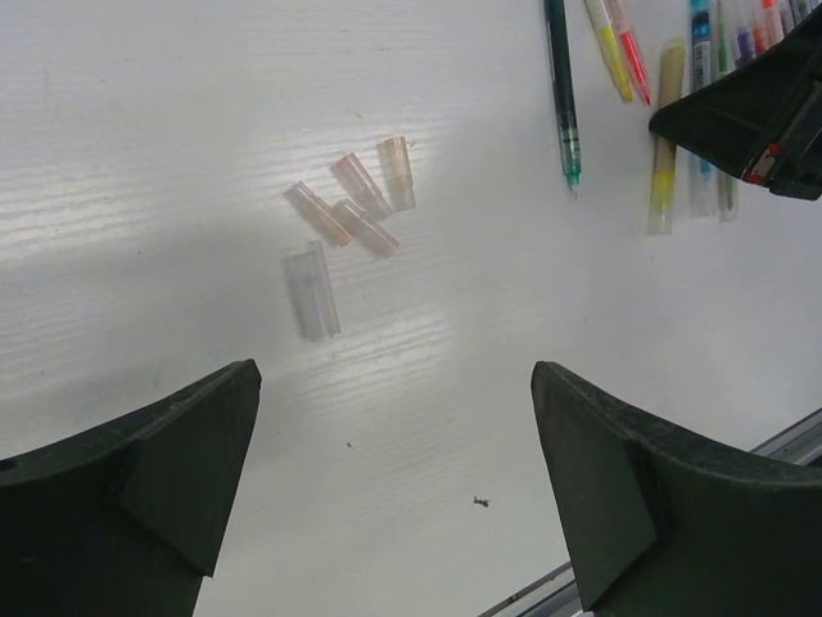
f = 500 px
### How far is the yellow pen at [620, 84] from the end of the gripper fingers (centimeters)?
24.3

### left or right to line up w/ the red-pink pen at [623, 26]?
right

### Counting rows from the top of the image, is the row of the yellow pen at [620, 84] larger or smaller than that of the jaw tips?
smaller

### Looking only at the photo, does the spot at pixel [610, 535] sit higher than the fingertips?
no

